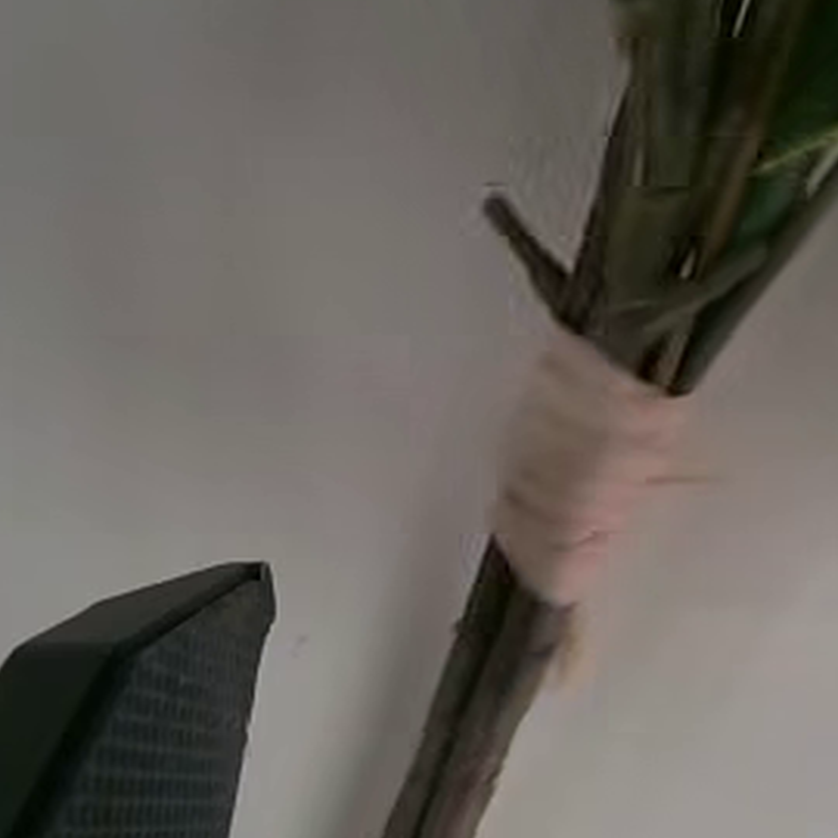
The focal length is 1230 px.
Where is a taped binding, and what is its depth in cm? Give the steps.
Location: (578, 470)
Endpoints: (512, 421), (631, 516)
Size in the image = sqrt((631 - 512)^2 + (516 - 421)^2) = 152 px
Actual size: about 1.3 cm
Distance from the camera = focal length * actual size / size in the image = 1230 * 1.3 / 152 = 10.5 cm
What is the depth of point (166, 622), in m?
0.08
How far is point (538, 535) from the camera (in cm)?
10.7
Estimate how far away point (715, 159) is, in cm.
9.2
